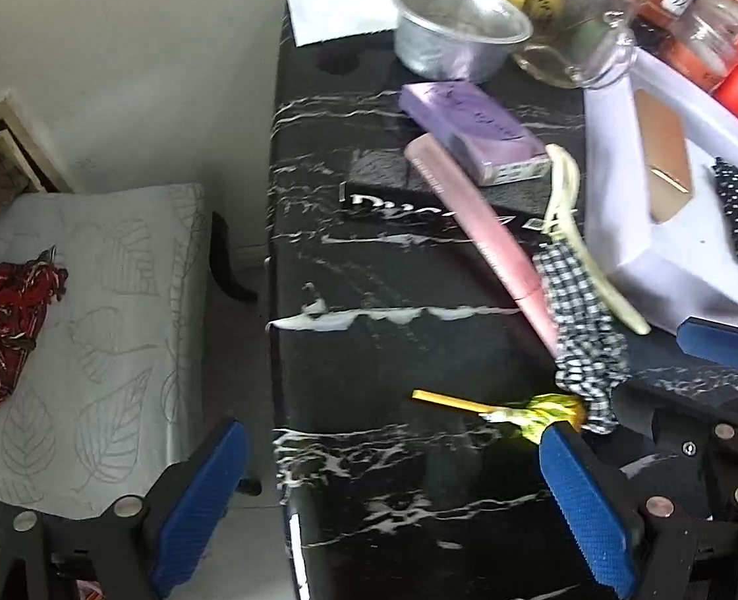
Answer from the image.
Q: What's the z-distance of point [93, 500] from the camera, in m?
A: Maybe 0.366 metres.
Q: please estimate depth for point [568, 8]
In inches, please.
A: 7.8 inches.
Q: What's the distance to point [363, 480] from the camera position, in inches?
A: Roughly 6.3 inches.
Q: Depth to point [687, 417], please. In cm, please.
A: Roughly 9.4 centimetres.
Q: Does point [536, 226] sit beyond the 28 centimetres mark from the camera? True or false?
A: false
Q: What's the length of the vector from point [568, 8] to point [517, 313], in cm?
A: The distance is about 21.5 centimetres.
